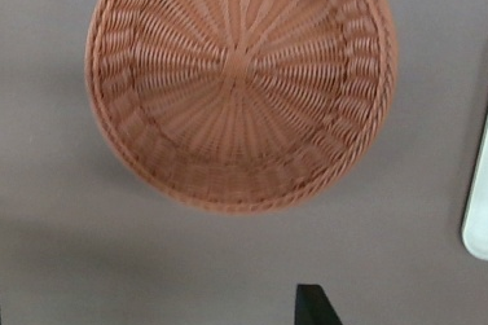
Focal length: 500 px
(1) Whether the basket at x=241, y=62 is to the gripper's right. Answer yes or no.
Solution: Yes.
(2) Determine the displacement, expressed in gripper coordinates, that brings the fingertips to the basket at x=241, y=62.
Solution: Right: 2.7 inches, then up: 2.5 inches, then forward: 14.4 inches.
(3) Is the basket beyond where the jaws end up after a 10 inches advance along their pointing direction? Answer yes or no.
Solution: Yes.
